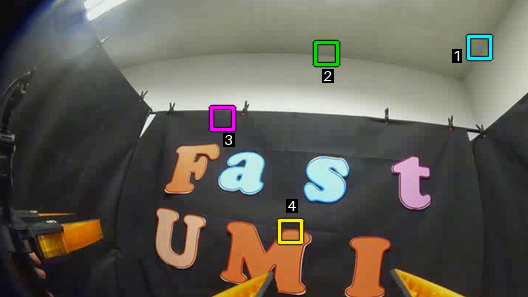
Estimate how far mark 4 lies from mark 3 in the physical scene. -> Approximately 0.93 m.
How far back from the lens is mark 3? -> Roughly 1.52 m from the viewpoint.
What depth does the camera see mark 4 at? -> Mark 4 sits about 0.95 m away.
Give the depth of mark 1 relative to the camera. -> 1.65 m from the camera.
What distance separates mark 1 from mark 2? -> Approximately 1.94 m.
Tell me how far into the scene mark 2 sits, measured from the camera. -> Somewhere near 2.57 m.
